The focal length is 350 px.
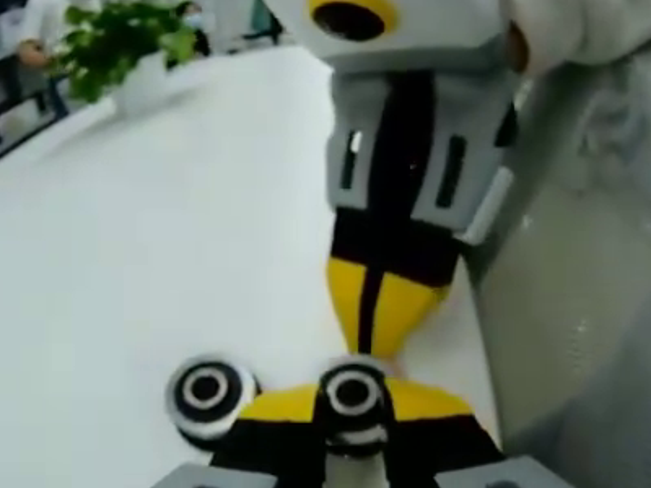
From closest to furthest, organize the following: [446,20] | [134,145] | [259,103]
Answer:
[446,20] → [134,145] → [259,103]

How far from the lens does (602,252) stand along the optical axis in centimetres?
12.8

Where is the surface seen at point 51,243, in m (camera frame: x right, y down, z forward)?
(-0.282, 0.004, 0.273)

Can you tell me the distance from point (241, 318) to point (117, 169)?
348 mm

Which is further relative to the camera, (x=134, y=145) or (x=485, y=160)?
(x=134, y=145)

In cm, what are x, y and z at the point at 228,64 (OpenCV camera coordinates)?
(-39.9, -71.3, 121.6)

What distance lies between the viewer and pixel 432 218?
0.12 m

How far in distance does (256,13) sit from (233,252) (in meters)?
1.99

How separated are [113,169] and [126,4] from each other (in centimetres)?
45.8

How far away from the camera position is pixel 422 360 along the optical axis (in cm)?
15.6

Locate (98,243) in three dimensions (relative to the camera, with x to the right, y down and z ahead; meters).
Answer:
(-0.205, 0.002, 0.264)

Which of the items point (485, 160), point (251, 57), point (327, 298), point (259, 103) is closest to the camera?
point (485, 160)

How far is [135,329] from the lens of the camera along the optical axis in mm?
185

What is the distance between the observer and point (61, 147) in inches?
23.14

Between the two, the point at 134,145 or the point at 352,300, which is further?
the point at 134,145

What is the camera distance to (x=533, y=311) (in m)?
0.16

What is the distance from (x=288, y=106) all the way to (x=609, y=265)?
516mm

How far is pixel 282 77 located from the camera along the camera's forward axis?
789mm

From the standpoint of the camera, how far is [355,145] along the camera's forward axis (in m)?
0.15

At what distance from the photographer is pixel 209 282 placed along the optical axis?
8.49 inches

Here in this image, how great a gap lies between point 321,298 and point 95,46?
718 mm

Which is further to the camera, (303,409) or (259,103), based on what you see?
(259,103)

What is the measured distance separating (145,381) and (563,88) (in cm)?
30.2
